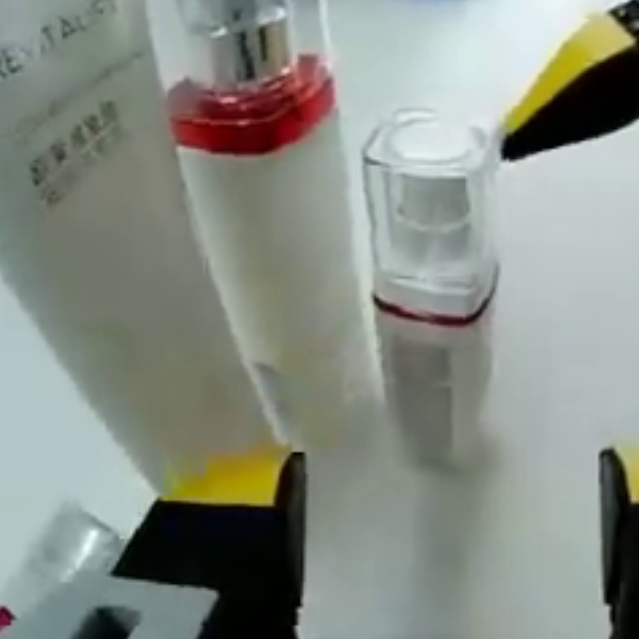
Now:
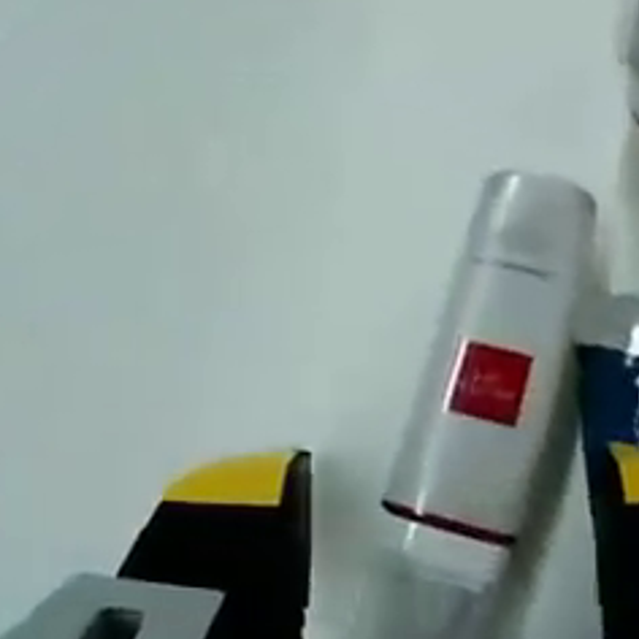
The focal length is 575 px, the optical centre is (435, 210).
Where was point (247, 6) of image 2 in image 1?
hidden
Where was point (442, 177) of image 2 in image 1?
[83, 490]
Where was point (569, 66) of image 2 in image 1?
hidden
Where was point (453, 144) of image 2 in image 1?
[100, 467]
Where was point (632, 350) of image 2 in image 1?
out of view
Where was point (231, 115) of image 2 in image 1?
out of view
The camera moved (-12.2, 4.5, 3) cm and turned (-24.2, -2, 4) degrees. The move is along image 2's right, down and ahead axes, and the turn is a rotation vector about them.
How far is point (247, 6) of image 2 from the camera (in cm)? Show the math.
Match in image 1: hidden, so can't triangulate
Depth: about 22.4 cm
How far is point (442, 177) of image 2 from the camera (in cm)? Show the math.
Match in image 1: (83, 490)
Lens distortion: too large to triangulate
Depth: about 17.0 cm
